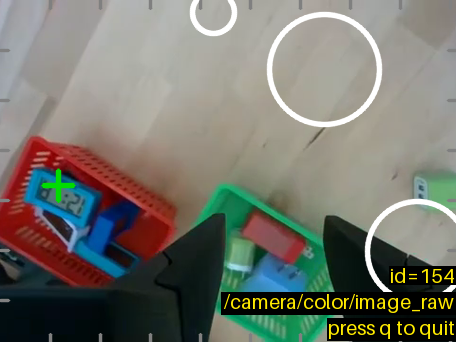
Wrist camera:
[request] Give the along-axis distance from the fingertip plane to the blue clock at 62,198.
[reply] 6.3 in
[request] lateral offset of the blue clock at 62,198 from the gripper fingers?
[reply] 7.1 in left
